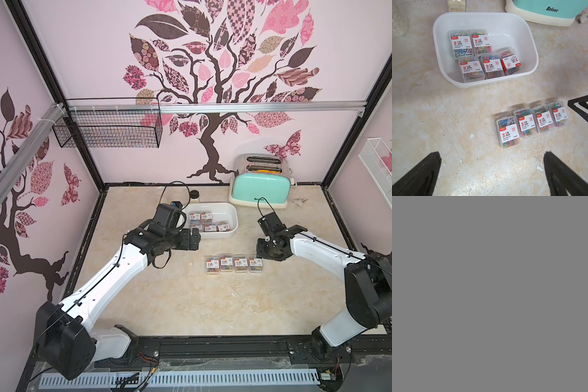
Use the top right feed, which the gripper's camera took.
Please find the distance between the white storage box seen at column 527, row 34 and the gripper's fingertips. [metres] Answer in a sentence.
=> The white storage box seen at column 527, row 34 is located 0.319 metres from the end effector's fingertips.
